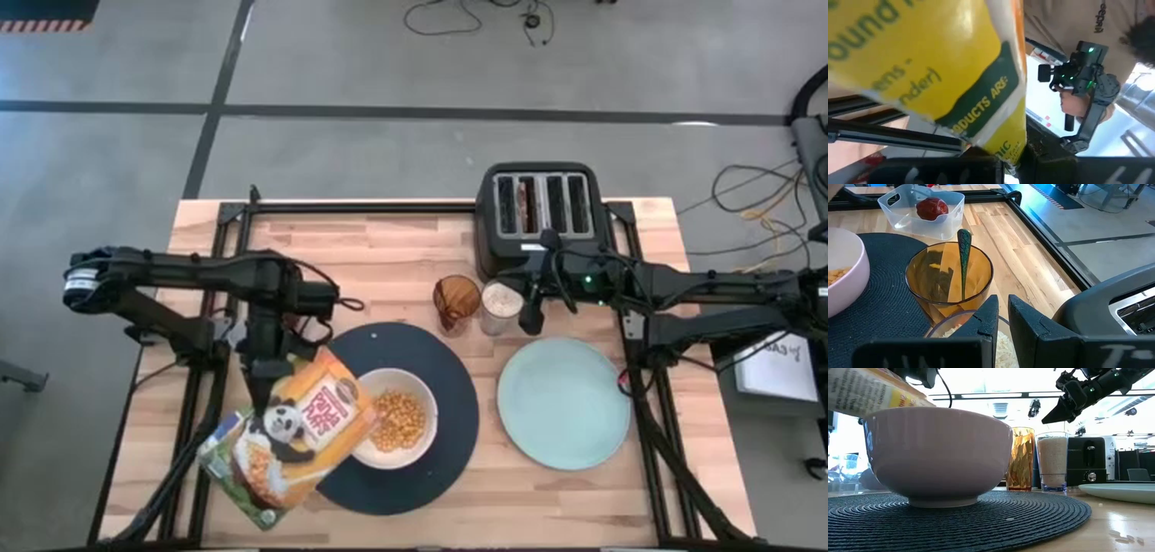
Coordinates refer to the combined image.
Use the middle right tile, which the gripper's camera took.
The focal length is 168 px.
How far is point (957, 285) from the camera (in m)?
0.239
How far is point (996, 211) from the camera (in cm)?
60.6
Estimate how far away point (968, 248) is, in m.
0.199
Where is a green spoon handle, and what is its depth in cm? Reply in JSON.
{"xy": [964, 250], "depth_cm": 20.0}
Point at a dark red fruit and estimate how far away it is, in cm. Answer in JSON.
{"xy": [932, 208], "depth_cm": 45.5}
